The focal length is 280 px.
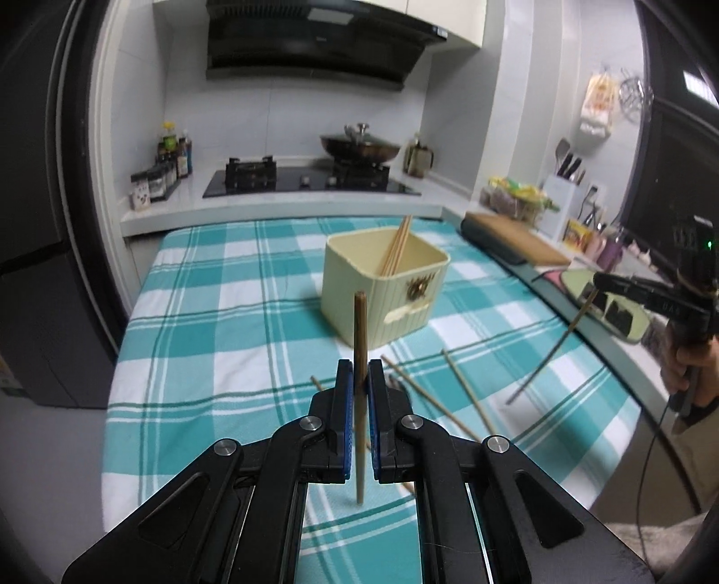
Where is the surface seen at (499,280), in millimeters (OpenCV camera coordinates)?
(361, -44, 636)

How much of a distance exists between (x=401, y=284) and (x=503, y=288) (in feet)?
1.290

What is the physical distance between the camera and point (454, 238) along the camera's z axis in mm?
814

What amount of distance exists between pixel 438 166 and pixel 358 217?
670 millimetres

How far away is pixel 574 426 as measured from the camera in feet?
0.969

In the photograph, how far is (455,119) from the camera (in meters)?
1.011

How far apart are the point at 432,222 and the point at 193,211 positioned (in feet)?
2.435

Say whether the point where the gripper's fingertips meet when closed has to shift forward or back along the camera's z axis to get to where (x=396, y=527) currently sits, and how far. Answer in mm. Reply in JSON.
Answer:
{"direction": "forward", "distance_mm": 67}

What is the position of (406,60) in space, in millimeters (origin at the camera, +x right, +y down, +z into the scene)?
(214, -1026, 863)

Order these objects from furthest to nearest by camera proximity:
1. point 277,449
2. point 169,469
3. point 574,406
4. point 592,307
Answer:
point 592,307
point 574,406
point 169,469
point 277,449

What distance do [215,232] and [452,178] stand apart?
100.8 centimetres

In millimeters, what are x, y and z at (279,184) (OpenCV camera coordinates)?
(-257, -374, 845)

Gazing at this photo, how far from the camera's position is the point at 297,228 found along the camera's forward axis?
2.284 feet

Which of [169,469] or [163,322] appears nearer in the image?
[169,469]

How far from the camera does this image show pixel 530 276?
1.963 feet

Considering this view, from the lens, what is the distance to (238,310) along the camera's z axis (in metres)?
0.420

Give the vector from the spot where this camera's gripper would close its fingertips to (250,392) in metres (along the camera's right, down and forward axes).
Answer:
(-0.130, 0.081, 0.176)

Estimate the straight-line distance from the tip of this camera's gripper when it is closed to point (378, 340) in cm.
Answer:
26.2

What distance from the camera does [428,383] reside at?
35.6 cm

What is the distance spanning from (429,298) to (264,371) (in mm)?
259

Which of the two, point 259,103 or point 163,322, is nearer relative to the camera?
point 163,322

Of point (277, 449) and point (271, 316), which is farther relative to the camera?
point (271, 316)

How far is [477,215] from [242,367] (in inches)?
31.06

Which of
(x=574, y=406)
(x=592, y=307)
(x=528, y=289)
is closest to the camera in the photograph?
(x=574, y=406)

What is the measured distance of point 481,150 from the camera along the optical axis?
931mm

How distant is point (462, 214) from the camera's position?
853mm

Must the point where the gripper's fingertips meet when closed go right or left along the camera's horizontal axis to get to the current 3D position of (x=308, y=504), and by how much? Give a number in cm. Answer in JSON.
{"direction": "left", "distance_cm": 4.6}
